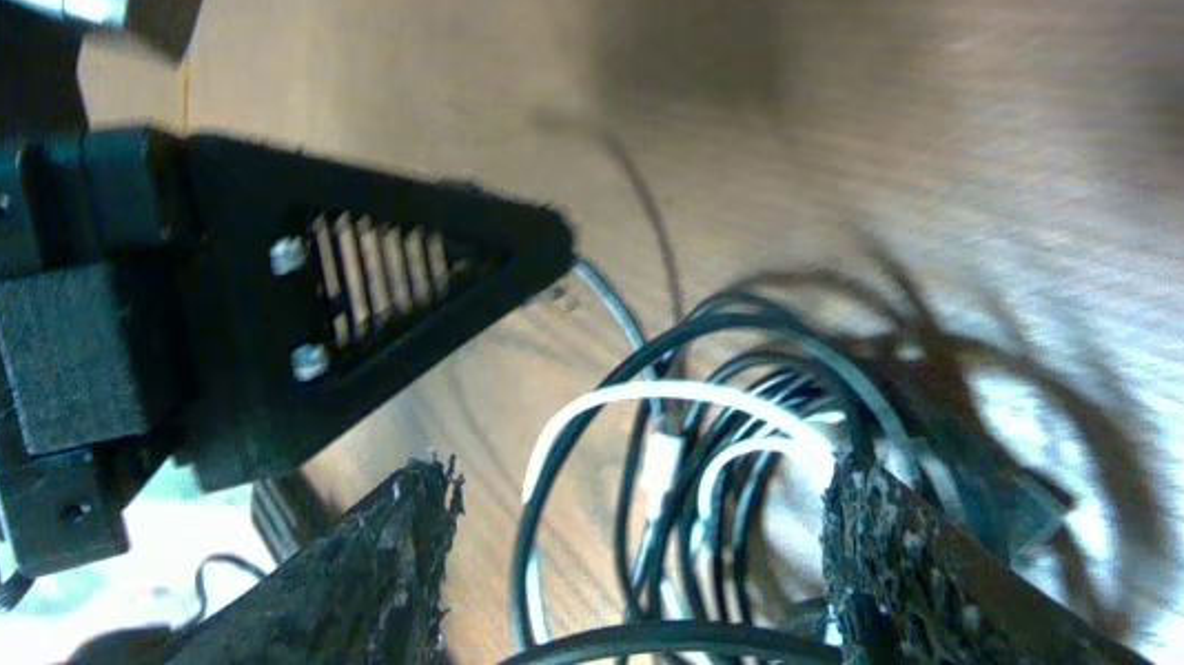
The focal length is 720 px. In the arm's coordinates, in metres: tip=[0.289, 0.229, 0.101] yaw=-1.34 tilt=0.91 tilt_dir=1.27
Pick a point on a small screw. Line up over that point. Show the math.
Small screw: at (311, 355)
Going straight down, the gripper lands at: (967, 407)
Error right in the picture ≈ -0.070 m
Error up in the picture ≈ 0.015 m
Picture right, in the arm's axes = (cos(yaw), sin(yaw)) = (cos(-1.34), sin(-1.34)) = (0.229, -0.973)
Picture up, in the arm's axes = (-sin(yaw), cos(yaw)) = (0.973, 0.229)
Move = error right * picture right + error up * picture up = -0.070 * (0.229, -0.973) + 0.015 * (0.973, 0.229) = (-0.001, 0.072) m
Target = tip + move = (0.289, 0.229) + (-0.001, 0.072) = (0.288, 0.301) m
Distance to move = sqrt((-0.001)^2 + 0.072^2) = 0.072 m
Already lined up (within 0.02 m)? 0.072 >= 0.02, so no
